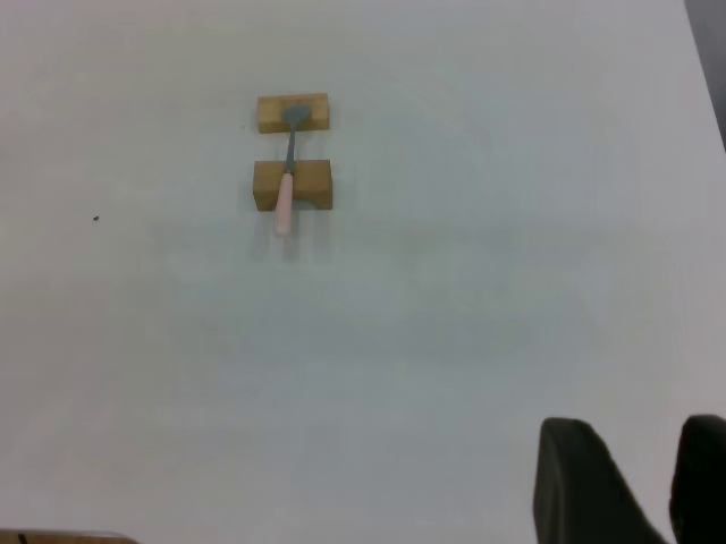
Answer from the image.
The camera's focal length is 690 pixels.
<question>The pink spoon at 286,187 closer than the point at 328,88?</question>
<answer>Yes</answer>
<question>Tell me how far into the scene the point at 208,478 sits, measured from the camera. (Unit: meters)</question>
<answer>0.471 m</answer>
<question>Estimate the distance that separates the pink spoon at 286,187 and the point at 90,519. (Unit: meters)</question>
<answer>0.272 m</answer>
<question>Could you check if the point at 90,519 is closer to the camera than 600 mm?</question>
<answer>Yes</answer>
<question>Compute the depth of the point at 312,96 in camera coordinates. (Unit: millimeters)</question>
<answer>623 mm</answer>
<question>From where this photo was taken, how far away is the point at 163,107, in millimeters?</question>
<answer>636 mm</answer>
